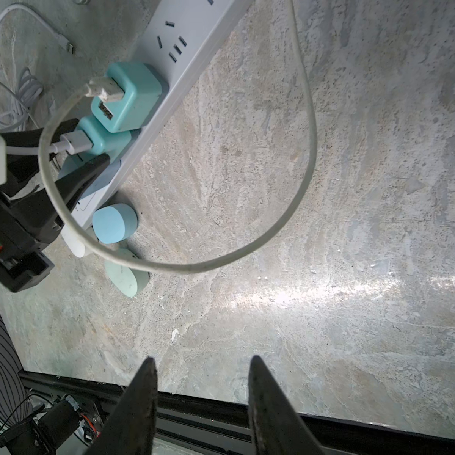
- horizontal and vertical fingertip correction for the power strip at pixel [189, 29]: 8 mm left, 123 mm up
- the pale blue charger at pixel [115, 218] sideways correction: 93 mm left
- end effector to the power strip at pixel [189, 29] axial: 160 mm
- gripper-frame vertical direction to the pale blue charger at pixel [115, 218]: down
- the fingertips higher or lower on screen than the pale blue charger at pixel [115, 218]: lower
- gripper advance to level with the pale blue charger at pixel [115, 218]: 197 mm
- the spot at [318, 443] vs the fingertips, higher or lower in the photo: lower
